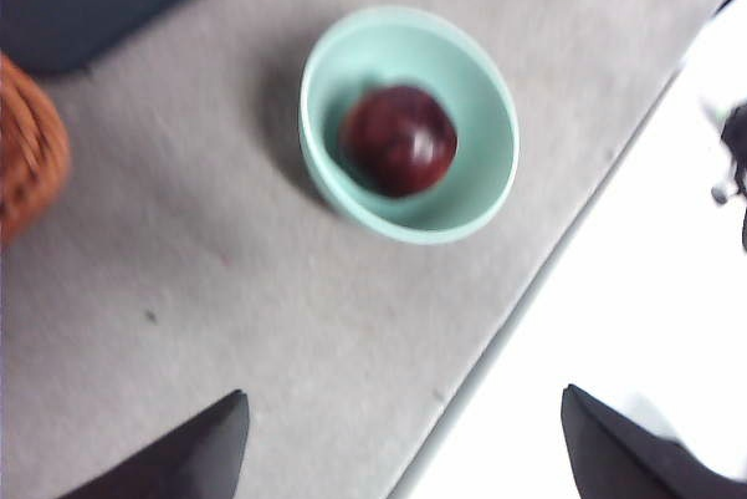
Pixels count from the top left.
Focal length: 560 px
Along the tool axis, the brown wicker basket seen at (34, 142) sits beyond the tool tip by 10.5 cm.
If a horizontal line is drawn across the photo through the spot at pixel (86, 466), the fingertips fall above it.
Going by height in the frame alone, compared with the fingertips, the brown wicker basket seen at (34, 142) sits higher.
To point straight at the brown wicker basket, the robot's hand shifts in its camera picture up.
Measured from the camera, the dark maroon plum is 27.9 cm away.
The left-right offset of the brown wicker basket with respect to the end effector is 13.7 cm left.
